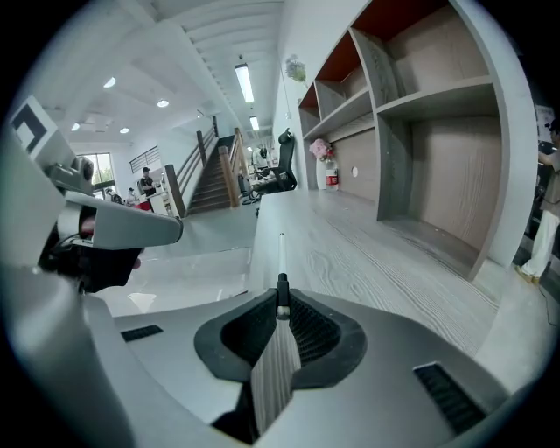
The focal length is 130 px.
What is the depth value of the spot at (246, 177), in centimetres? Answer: 359 centimetres
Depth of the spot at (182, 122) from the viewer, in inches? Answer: 105 inches
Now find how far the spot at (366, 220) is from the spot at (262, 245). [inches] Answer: 11 inches
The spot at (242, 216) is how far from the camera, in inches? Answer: 83 inches
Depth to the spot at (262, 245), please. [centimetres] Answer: 29 centimetres
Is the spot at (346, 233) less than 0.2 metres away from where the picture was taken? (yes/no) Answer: No
